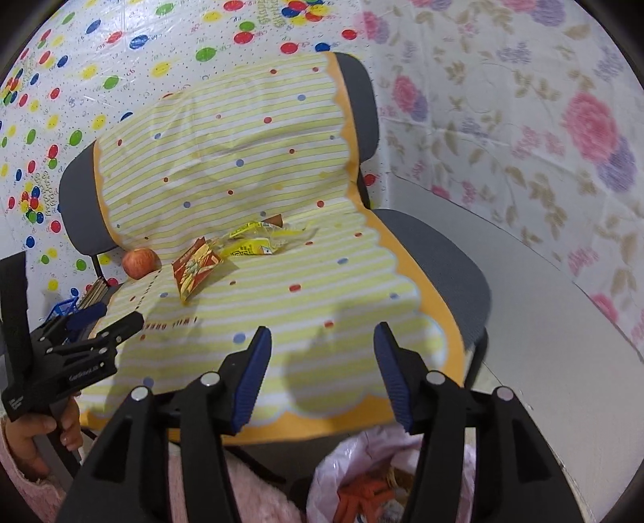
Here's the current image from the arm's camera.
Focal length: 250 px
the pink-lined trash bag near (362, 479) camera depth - 334mm
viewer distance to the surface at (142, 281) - 429mm
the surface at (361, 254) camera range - 349mm
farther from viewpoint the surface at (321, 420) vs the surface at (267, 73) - the surface at (267, 73)
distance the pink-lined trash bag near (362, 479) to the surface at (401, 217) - 488mm
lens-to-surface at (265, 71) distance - 363mm
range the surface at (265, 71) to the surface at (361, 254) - 409mm
